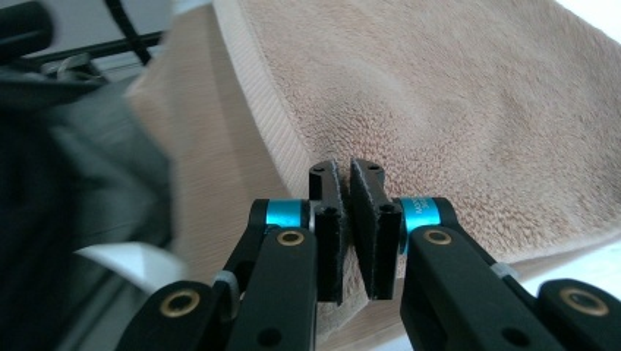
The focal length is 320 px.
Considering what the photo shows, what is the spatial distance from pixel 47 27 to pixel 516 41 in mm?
430

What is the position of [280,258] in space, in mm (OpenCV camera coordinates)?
(-6, 17, 64)

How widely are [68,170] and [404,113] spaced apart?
0.312 m

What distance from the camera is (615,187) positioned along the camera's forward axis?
0.162 metres

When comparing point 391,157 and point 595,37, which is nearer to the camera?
point 391,157

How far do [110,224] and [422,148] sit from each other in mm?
280

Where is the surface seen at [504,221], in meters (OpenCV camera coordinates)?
(0.087, 0.021, 0.141)

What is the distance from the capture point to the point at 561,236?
13.7 centimetres

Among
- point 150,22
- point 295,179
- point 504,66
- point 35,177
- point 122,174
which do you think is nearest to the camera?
point 295,179

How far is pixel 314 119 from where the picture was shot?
18.0cm

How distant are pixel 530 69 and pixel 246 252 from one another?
229 millimetres

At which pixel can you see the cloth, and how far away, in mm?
(453,94), 199 mm

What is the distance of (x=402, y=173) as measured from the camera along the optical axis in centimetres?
16.2

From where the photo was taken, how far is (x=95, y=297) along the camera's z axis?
0.847 ft

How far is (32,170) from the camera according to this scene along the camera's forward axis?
257 millimetres

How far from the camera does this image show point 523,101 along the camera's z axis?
195mm

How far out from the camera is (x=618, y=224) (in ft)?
0.473

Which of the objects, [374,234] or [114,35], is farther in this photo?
[114,35]
